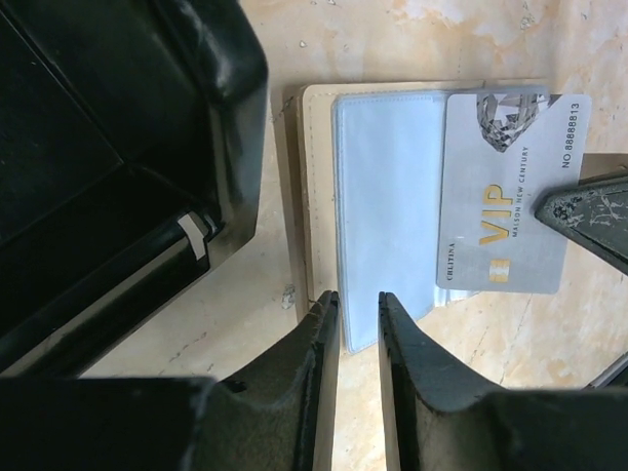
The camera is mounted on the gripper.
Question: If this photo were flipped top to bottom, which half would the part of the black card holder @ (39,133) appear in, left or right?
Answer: Left

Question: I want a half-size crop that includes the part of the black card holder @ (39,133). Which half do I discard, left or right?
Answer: Right

